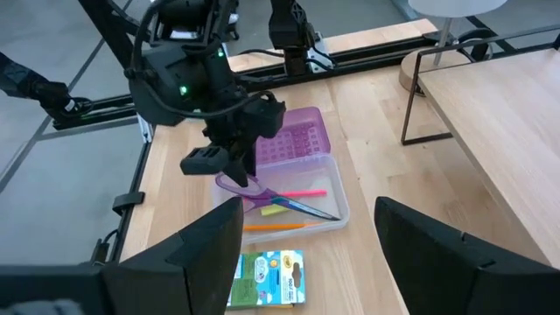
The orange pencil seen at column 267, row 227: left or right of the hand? left
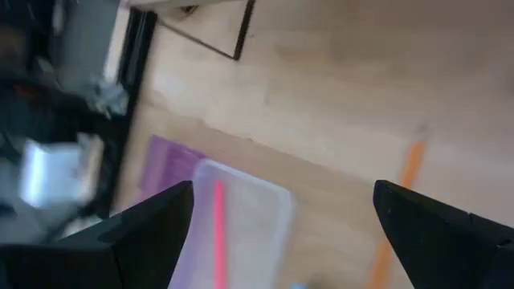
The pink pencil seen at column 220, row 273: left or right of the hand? left
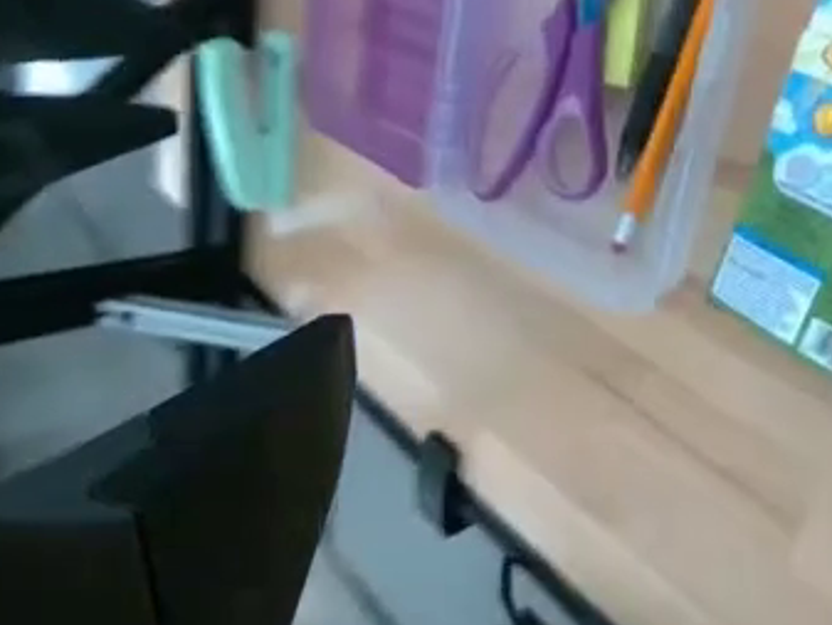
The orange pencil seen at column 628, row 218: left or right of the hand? right
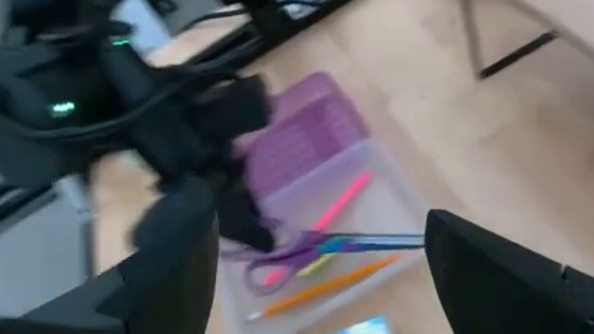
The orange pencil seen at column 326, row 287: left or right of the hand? right
